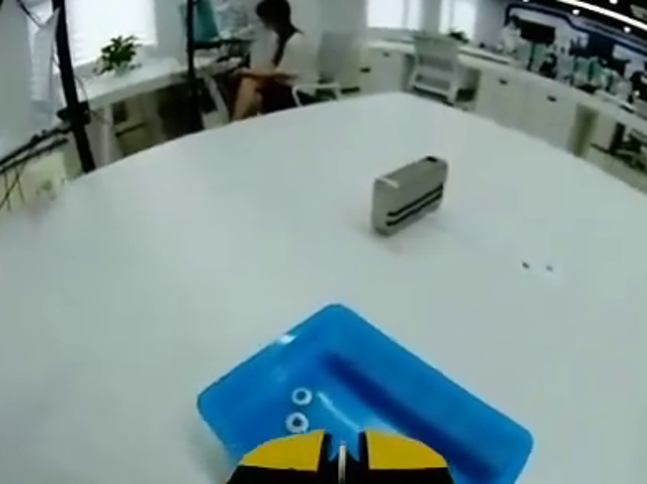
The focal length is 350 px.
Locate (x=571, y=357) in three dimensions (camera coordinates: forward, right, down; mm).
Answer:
(254, 230, 104)

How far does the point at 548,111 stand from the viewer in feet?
6.40

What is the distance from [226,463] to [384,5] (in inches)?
224.79

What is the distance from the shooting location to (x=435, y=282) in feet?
1.11

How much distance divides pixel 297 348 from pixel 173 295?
161 mm

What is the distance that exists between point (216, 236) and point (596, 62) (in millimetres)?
5439

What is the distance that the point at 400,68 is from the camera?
9.114 feet

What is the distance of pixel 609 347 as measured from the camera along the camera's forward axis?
10.13 inches

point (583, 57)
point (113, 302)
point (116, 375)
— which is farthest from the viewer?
point (583, 57)

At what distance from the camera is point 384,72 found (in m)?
2.95

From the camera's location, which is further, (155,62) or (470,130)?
(155,62)

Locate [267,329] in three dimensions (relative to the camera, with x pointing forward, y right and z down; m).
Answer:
(0.293, -0.048, 0.074)

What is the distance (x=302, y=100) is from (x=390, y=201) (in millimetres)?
1845

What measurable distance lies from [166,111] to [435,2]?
4882 millimetres

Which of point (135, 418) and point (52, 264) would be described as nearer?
point (135, 418)

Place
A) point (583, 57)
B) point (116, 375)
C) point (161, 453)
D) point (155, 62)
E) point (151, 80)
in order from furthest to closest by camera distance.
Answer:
1. point (583, 57)
2. point (155, 62)
3. point (151, 80)
4. point (116, 375)
5. point (161, 453)

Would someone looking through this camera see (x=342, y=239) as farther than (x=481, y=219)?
No

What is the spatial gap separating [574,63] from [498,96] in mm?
3012

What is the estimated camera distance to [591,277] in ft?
1.12

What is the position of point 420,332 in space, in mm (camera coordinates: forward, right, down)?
(288, 84, 78)

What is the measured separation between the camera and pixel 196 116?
1.90m

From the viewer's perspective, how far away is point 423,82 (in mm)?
2678

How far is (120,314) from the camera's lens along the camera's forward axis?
300mm
